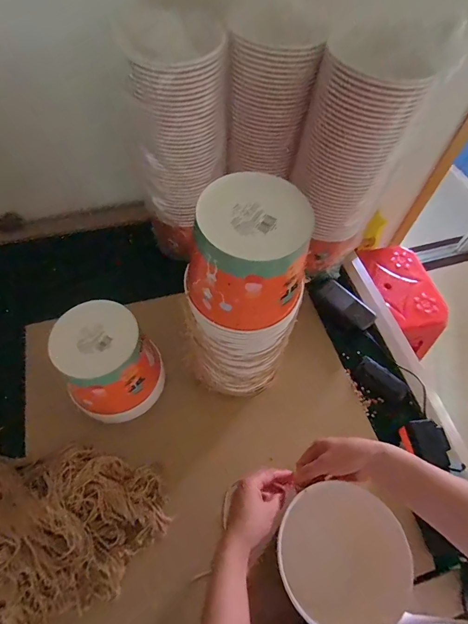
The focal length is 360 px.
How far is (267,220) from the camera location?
1.280 feet

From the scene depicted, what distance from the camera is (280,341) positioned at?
0.549 m

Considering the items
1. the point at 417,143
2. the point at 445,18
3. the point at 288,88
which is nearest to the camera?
the point at 445,18

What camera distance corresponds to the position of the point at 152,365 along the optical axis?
23.31 inches

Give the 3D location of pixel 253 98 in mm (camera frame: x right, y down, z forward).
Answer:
(31, -349, 579)

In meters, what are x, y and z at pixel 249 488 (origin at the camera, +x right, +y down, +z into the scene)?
(0.020, 0.232, 0.467)

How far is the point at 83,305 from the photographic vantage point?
54.7 cm

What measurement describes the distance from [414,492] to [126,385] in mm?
412

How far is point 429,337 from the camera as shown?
0.947 metres

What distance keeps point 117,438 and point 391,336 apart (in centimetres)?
59.9

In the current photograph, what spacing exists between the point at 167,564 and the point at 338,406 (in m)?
0.395

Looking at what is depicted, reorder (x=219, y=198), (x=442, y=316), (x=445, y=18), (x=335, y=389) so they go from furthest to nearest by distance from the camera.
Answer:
1. (x=442, y=316)
2. (x=335, y=389)
3. (x=445, y=18)
4. (x=219, y=198)

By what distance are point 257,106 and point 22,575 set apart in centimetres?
77.3

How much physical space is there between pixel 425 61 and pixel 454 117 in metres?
0.732

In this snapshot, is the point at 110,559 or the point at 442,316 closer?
the point at 110,559

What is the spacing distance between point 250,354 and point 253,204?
0.218 meters

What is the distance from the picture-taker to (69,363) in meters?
0.503

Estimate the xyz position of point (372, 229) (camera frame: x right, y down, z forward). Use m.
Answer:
(0.427, -0.255, 1.098)

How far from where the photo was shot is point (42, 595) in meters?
0.483

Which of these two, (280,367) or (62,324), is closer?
(62,324)

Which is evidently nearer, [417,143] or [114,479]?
[114,479]

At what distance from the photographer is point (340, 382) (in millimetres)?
699

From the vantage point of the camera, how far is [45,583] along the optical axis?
0.485m
